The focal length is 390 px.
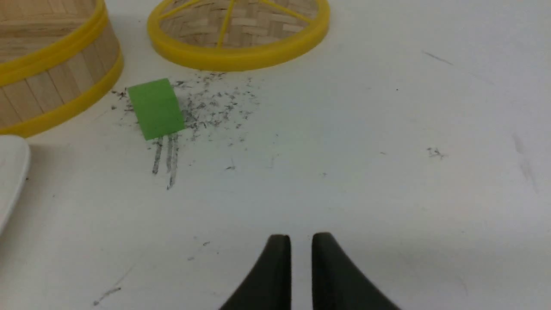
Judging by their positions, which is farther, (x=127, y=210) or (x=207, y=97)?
(x=207, y=97)

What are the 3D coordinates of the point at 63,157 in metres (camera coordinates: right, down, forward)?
(-0.169, -0.003, 0.312)

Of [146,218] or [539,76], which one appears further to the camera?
[539,76]

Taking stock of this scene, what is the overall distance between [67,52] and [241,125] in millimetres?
157

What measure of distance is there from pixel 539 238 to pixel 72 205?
0.999 feet

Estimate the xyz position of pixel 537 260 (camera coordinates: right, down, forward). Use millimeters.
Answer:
(151, 58, 225)

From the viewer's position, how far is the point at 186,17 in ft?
1.44

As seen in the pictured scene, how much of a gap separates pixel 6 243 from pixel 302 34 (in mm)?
312

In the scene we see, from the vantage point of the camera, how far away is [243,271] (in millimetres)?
230

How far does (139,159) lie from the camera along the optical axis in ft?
1.00

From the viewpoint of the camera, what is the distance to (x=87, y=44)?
1.129 ft

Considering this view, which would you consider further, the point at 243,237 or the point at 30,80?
the point at 30,80

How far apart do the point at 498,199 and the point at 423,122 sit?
0.285 ft

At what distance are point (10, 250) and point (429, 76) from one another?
1.188ft

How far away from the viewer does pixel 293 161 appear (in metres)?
0.29

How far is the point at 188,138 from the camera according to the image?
32.1 centimetres

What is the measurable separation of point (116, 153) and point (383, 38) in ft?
0.97

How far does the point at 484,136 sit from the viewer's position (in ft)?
1.00

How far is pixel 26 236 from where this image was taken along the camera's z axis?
0.846 ft

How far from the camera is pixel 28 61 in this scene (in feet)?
1.00

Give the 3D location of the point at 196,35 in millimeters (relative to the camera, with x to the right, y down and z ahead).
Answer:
(-83, -132, 414)
